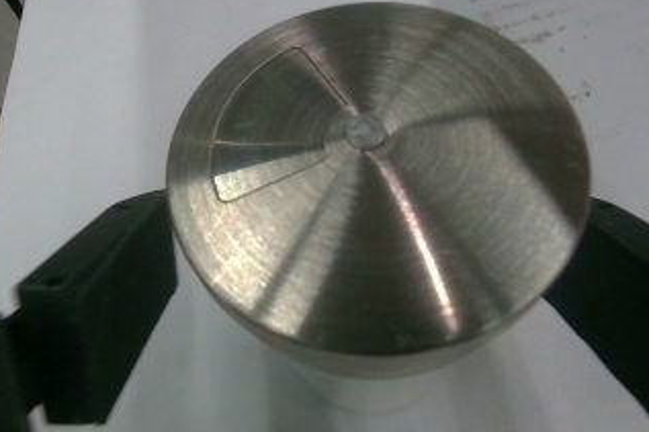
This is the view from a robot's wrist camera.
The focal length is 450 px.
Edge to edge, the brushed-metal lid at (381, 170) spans 69 mm.
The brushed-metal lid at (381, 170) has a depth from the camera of 74 mm.
